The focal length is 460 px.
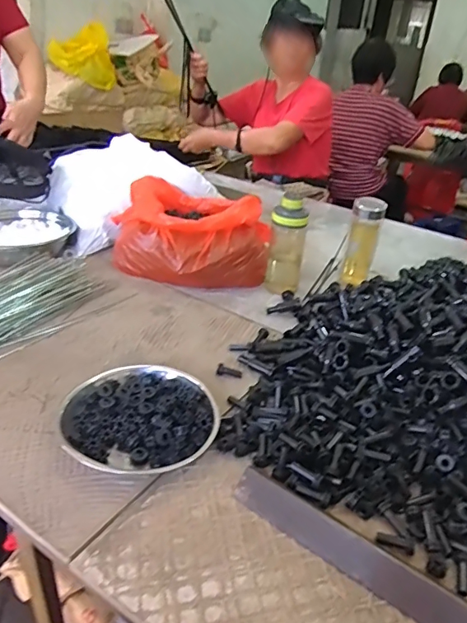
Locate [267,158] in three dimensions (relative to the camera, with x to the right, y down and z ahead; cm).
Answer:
(13.3, -59.1, 177.5)

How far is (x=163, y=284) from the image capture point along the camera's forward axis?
0.926 meters

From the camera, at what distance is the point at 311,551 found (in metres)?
0.460

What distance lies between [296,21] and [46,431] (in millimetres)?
1636

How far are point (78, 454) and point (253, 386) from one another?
0.249 meters

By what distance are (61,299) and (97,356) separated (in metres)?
0.168

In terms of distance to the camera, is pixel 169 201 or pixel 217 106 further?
pixel 217 106

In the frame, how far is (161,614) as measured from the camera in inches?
15.92

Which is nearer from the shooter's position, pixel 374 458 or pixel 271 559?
pixel 271 559

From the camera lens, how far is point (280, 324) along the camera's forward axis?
82.9 centimetres

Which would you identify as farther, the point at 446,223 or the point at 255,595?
the point at 446,223

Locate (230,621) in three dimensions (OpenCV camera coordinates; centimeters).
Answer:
(-0.2, 26.5, 40.1)

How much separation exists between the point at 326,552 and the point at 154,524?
0.174m

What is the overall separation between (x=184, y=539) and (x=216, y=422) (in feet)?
0.468

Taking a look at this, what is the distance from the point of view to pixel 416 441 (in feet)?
1.813

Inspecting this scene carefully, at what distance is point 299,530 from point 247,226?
24.74 inches

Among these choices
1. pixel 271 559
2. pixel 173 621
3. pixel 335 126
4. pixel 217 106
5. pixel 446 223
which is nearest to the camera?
pixel 173 621

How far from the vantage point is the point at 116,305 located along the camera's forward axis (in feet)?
2.810

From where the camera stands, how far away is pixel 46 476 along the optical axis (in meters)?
0.521

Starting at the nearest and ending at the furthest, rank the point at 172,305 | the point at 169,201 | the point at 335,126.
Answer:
the point at 172,305 → the point at 169,201 → the point at 335,126

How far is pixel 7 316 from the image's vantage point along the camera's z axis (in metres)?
0.750

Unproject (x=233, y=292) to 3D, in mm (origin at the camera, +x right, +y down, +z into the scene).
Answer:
(2, -39, 927)

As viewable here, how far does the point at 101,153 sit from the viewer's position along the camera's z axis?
1207 millimetres
